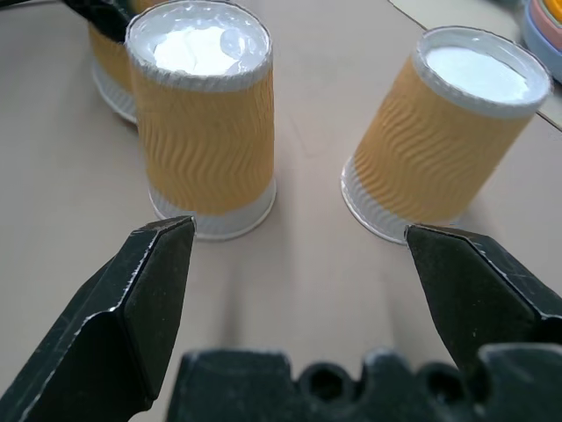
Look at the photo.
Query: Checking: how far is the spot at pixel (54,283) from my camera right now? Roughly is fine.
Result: 6 inches
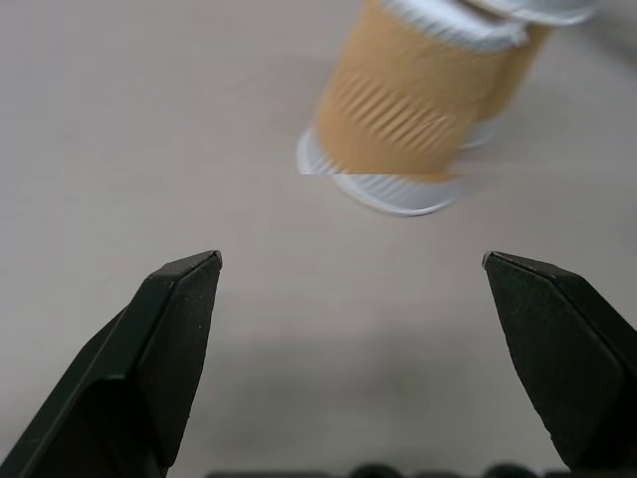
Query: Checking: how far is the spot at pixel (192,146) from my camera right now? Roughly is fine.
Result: 7 inches
